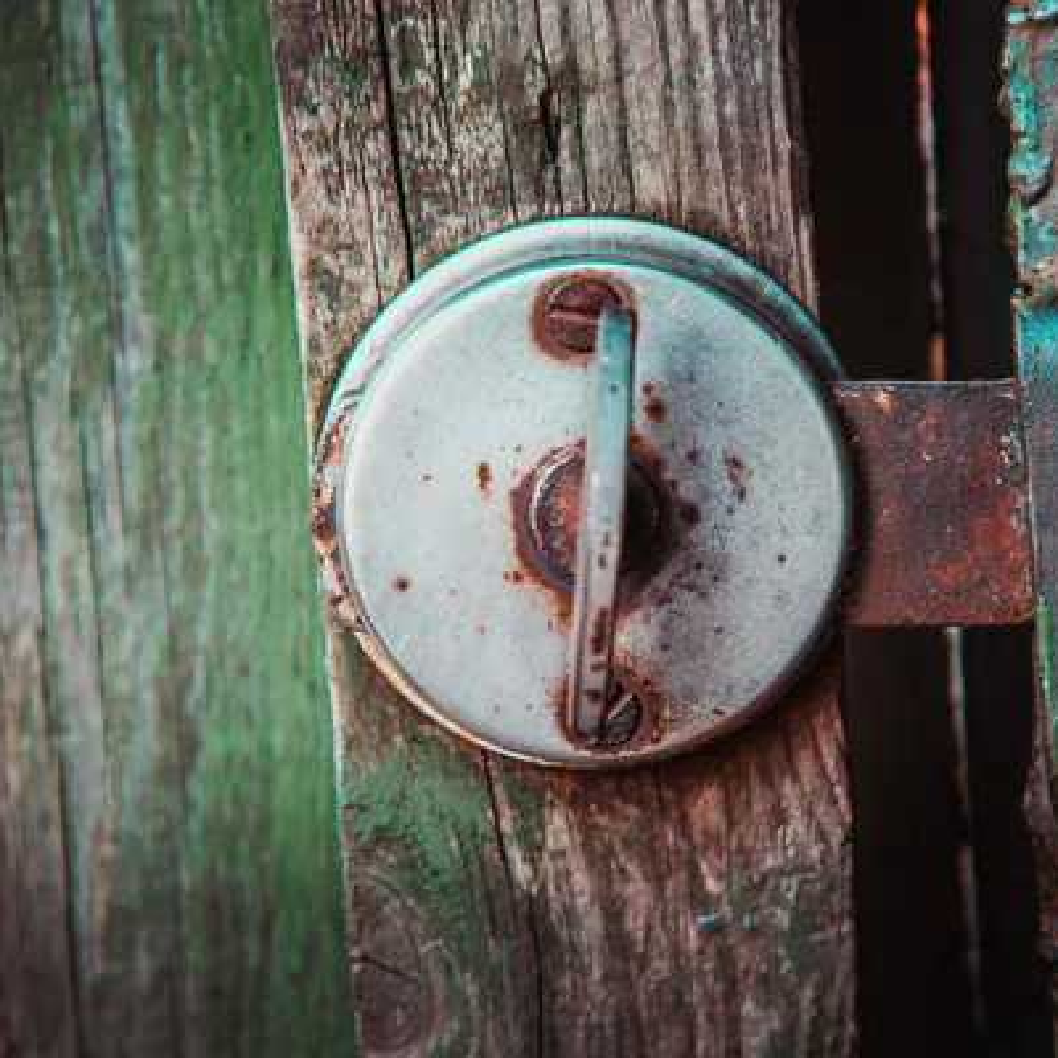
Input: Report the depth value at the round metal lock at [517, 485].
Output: Estimated at 0.214 m.
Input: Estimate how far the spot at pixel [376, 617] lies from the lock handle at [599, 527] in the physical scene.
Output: About 0.041 m apart.
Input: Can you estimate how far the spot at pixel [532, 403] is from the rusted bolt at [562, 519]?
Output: My estimate is 0.015 m.
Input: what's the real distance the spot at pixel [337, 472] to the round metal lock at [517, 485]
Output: Best guess: 0.026 m.
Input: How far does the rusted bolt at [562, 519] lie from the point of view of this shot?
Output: It's 0.212 m away.
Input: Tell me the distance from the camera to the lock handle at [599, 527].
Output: Around 0.190 m.
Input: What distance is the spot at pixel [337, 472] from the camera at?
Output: 0.223 m, roughly.
